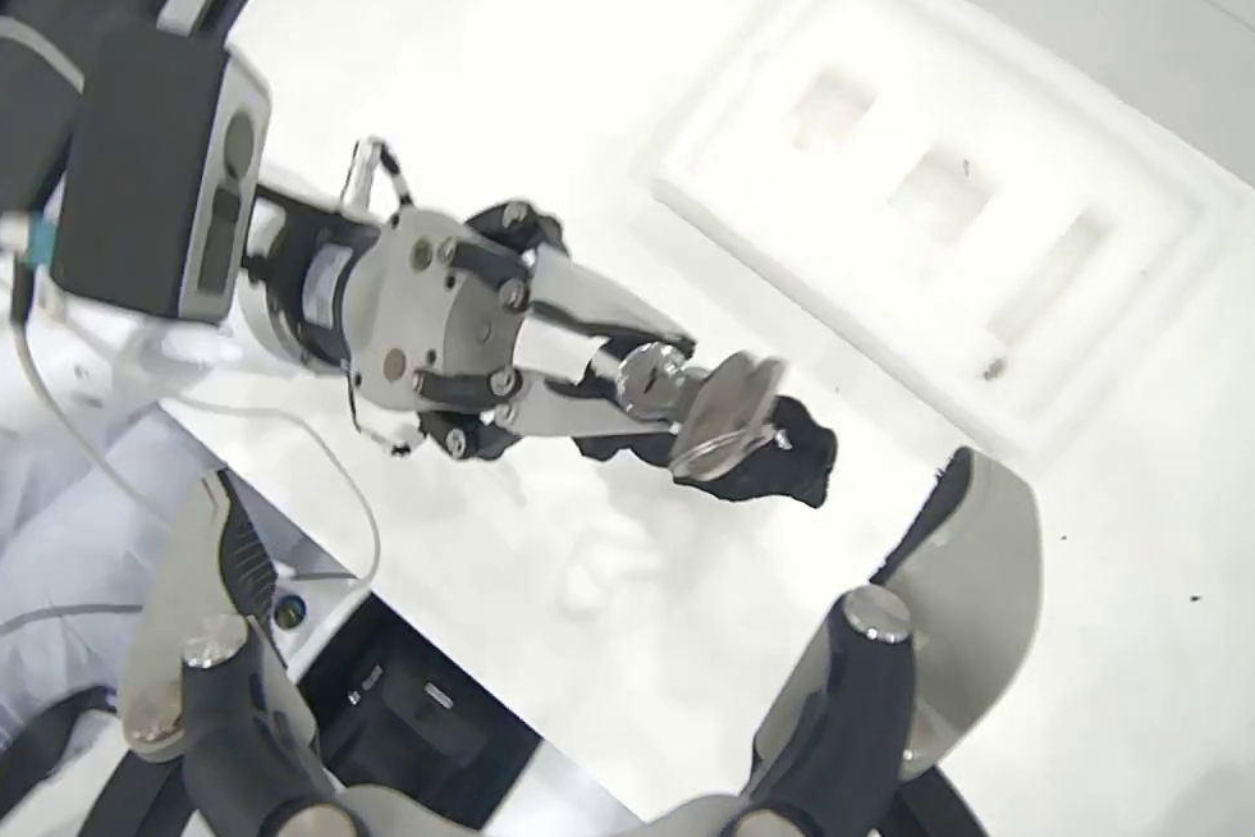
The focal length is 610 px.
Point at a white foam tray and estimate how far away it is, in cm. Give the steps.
Pixel: (947, 207)
Edge pixels: (747, 38), (1146, 343)
Size in pixels = sqrt((1146 - 747)^2 + (343 - 38)^2) = 502 px
True size ≈ 32.1 cm
Distance from the camera = focal length * true size / size in pixels = 610 * 32.1 / 502 = 39.0 cm
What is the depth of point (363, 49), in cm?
50.5
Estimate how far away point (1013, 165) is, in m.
0.370
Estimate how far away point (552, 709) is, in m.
0.468
